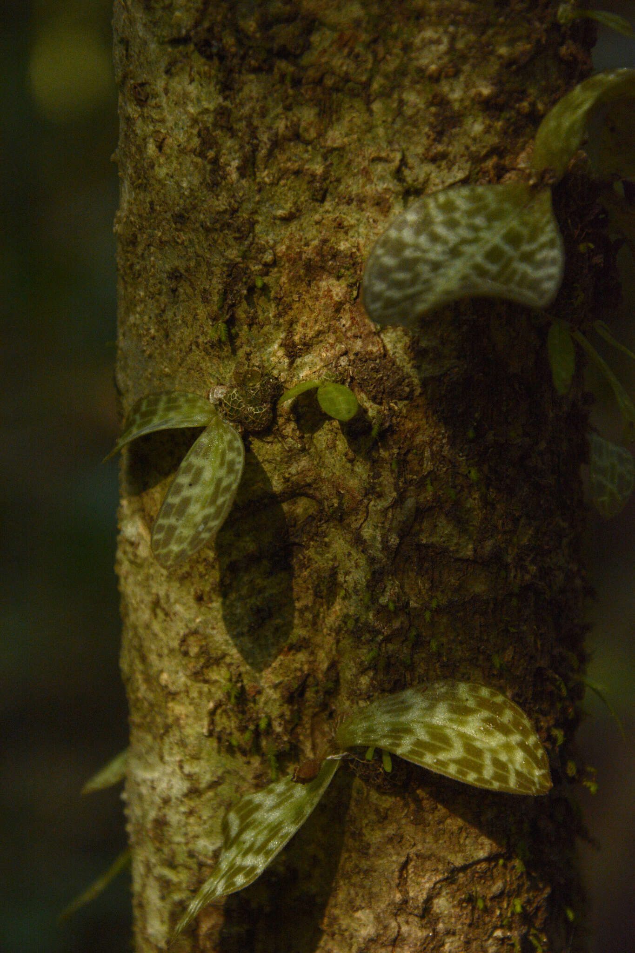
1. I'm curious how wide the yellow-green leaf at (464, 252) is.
approximately 2.3 centimetres
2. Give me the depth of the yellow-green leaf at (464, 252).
approximately 17.2 centimetres
